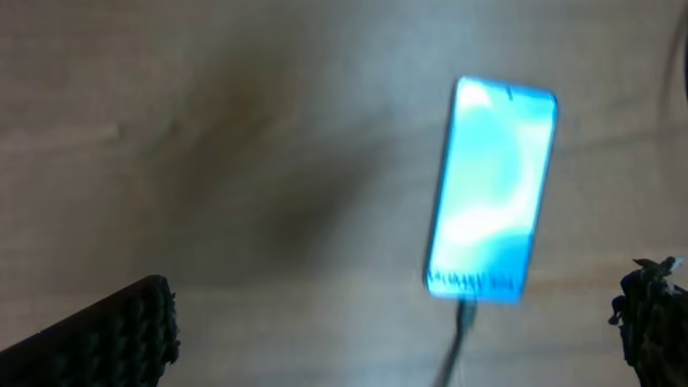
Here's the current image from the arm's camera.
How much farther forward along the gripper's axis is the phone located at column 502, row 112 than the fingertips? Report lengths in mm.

Approximately 216 millimetres.

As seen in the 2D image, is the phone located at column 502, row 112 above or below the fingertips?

The phone located at column 502, row 112 appears above the fingertips in the 2D image.

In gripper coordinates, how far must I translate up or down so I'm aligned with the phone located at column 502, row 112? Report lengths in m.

Shift 0.043 metres down.

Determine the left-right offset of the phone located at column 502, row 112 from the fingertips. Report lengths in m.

0.082 metres to the right, more or less.

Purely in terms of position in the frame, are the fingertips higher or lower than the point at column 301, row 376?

The fingertips are higher in the frame.

